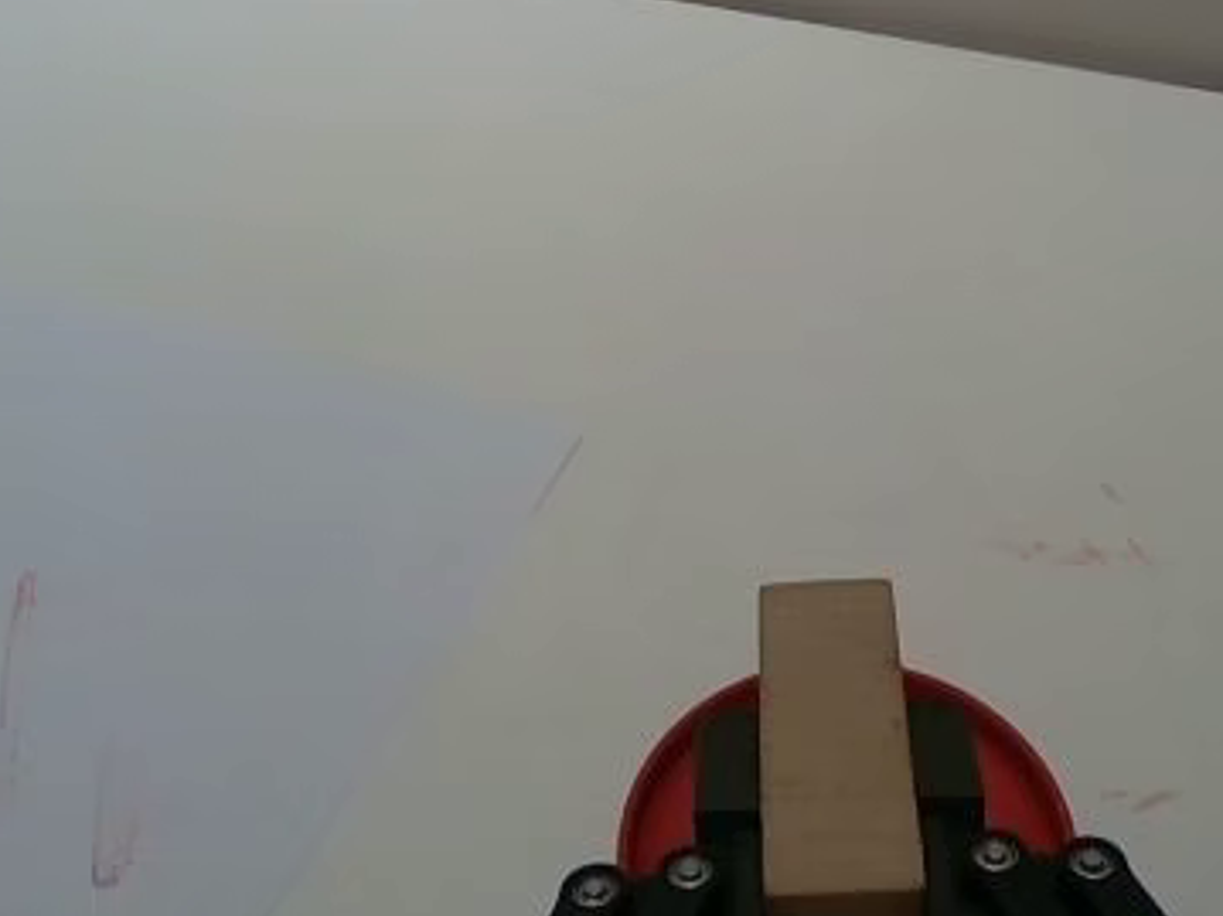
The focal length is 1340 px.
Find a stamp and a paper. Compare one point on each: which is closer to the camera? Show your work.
Stamp: at (829, 669), depth ≈ 16.0 cm
Paper: at (120, 570), depth ≈ 24.5 cm
Compare the depths: 16.0 < 24.5
Closer to the camera: stamp
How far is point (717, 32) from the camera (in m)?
0.389
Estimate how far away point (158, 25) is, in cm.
38.7
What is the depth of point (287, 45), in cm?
37.7
